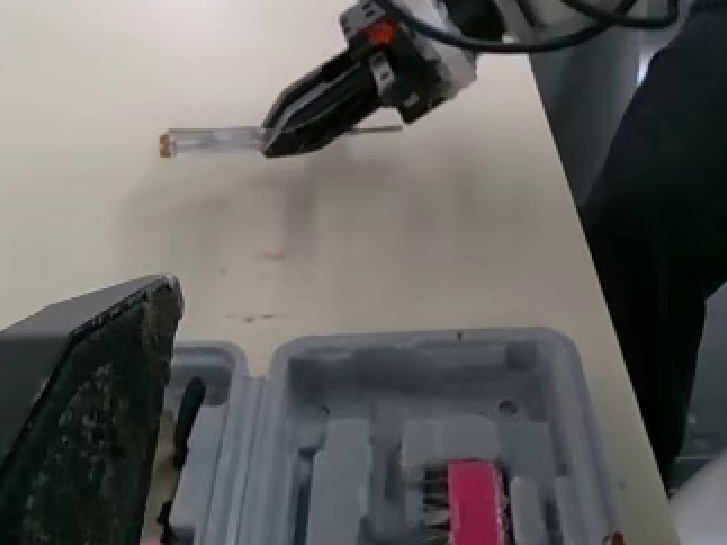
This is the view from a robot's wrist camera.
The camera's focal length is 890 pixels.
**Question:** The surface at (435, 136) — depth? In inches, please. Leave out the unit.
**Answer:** 19

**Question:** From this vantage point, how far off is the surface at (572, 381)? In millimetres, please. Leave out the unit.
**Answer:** 318

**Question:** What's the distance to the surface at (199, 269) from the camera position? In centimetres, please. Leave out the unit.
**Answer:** 42

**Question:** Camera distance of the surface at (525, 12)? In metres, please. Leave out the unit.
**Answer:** 0.41

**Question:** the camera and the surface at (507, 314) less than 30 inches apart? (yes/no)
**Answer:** yes

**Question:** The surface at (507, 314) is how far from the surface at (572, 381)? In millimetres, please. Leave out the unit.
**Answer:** 65

